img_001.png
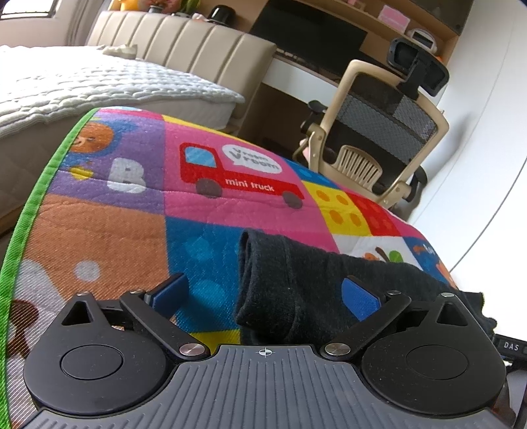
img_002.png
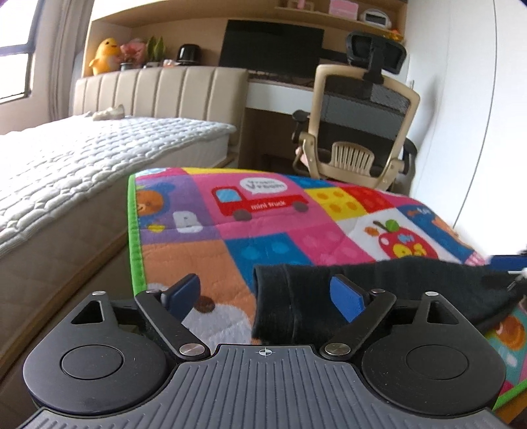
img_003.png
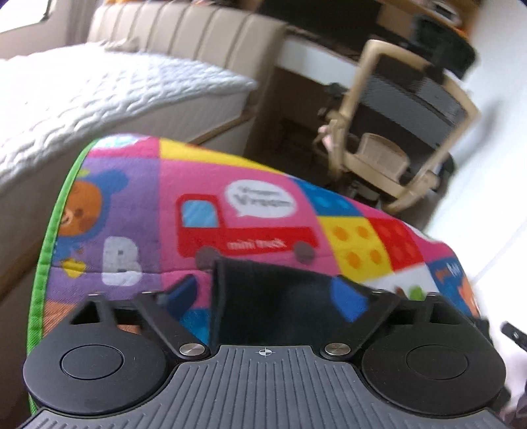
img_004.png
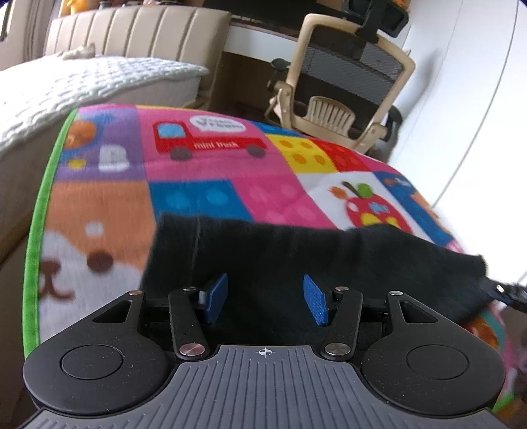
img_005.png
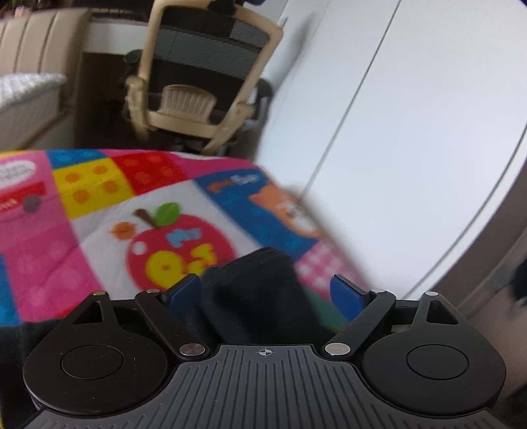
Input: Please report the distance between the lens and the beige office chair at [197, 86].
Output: 78.6 centimetres
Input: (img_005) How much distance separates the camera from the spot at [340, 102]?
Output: 52.5 centimetres
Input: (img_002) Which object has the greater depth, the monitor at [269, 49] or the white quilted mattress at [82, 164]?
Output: The monitor
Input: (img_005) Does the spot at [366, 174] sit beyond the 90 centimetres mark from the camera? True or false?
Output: False
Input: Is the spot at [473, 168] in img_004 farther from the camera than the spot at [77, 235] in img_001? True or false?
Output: True
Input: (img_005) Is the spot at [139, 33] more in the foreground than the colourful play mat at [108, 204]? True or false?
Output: False
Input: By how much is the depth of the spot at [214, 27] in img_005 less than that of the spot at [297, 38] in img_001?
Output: 63.0 centimetres
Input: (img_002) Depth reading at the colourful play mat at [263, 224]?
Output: 35.5 centimetres
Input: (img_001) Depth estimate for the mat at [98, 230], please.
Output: 14.1 centimetres
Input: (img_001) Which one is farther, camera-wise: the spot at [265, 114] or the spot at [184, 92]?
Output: The spot at [265, 114]
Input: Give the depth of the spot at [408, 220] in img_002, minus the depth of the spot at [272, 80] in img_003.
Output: -64.6 centimetres
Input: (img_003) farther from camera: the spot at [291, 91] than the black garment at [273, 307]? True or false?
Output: True
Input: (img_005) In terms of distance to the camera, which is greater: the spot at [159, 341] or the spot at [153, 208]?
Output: The spot at [153, 208]
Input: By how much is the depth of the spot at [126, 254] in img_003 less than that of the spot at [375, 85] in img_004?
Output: 62.0 centimetres
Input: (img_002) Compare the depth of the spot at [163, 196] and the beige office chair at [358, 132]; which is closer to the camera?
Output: The spot at [163, 196]
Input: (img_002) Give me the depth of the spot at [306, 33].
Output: 131.1 centimetres
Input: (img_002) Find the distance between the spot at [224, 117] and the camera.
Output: 125.0 centimetres
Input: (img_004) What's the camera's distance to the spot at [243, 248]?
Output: 15.4 centimetres
